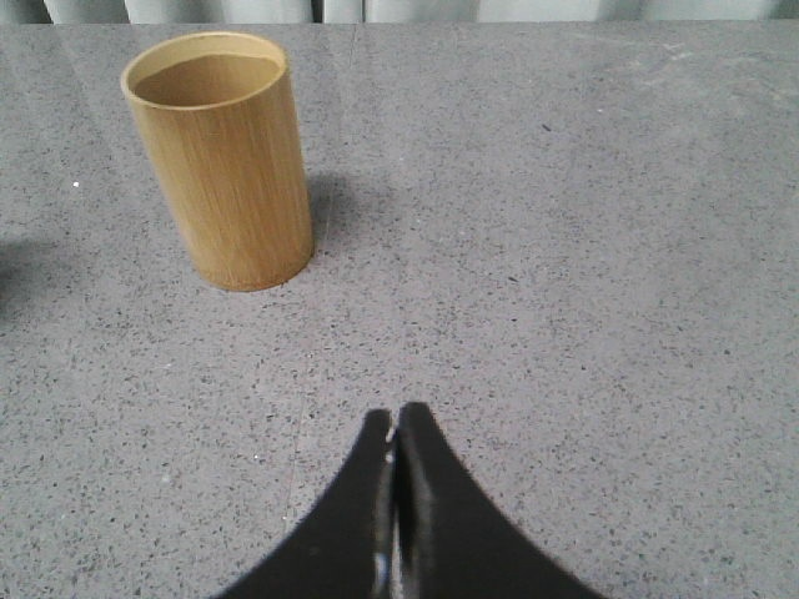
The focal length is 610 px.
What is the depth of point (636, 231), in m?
0.416
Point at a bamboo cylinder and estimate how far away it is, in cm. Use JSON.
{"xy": [222, 140], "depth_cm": 29.9}
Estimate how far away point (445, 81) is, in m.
0.554
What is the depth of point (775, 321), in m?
0.361
